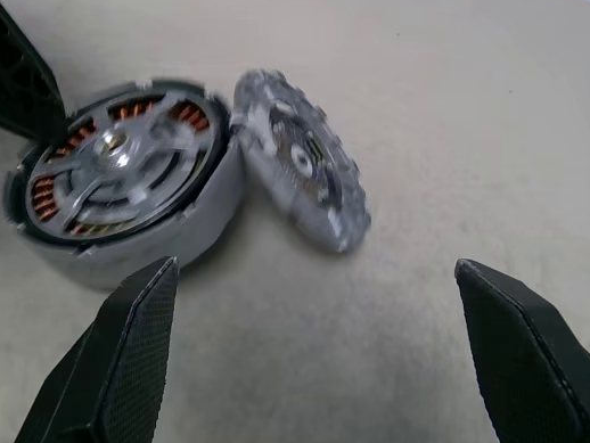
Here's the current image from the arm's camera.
Guess how far the lid seen at (306, 162) is from the lens.
Answer: 17.0 cm
Could you estimate how far the spot at pixel (191, 126) is from the camera?
Answer: 16.8 cm
what is distance of the spot at pixel (400, 155) to the camera
Answer: 22.0 cm
What's the camera's distance to the spot at pixel (349, 418)?
Answer: 15.0 cm
Between the spot at pixel (455, 228) and the spot at pixel (227, 150), which is further from where the shot was taken?
Answer: The spot at pixel (455, 228)
Depth estimate for the spot at pixel (104, 205), please.
Answer: 15.1 cm
Is it more than 30 cm from the camera to the spot at pixel (308, 366)? Reply YES or NO.
Answer: NO
In the actual world, the spot at pixel (191, 126) is how far from the lid seen at (306, 162)?
Answer: 4.5 cm
